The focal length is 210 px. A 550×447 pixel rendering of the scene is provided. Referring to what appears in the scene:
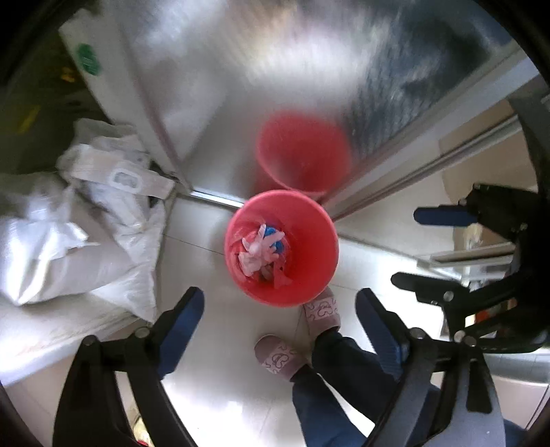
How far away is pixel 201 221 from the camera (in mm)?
525

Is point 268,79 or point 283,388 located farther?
point 283,388

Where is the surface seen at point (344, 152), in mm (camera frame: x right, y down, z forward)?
(83, -98, 239)

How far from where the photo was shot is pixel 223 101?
19.2 cm

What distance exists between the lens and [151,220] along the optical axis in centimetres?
41.8

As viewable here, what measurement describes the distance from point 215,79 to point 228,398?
70.1cm

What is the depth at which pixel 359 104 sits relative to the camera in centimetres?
15.8

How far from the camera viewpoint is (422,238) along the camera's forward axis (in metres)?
0.430

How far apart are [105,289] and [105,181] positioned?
0.217 m

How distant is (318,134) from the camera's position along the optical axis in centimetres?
21.9

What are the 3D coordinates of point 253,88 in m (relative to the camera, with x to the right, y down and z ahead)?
(-0.024, -0.139, 0.169)

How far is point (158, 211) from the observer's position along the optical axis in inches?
17.51

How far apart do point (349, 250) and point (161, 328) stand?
60.0 cm

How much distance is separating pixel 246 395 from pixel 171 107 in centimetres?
68.3

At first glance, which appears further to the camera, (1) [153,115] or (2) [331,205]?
(2) [331,205]

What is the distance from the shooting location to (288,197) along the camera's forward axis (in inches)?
14.49

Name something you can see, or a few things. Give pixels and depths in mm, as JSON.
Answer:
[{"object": "metal door", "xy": [213, 102], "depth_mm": 195}, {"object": "red bin", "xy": [319, 261], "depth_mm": 394}]

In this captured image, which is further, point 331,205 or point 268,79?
point 331,205
